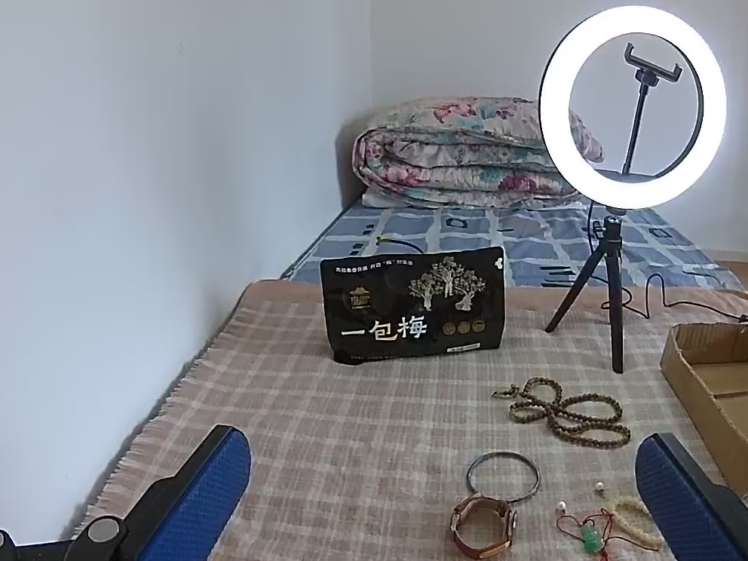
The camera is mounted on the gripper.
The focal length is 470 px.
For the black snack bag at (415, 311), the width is fourteen centimetres.
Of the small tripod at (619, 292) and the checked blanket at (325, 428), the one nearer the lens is the checked blanket.
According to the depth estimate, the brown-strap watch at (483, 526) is thirty-eight centimetres from the camera.
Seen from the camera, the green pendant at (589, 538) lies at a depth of thirty-five centimetres.
